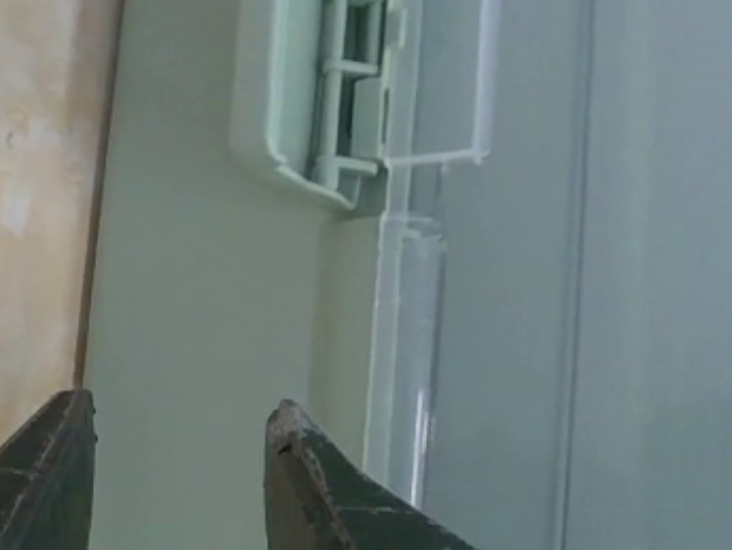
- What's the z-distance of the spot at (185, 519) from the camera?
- 25.3 centimetres
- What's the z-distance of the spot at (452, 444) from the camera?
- 25.1 centimetres
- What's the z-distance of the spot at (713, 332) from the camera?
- 24.4 centimetres
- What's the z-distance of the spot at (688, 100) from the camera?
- 26.3 centimetres
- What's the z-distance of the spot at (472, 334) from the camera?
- 25.4 centimetres
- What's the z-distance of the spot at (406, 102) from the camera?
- 24.1 centimetres
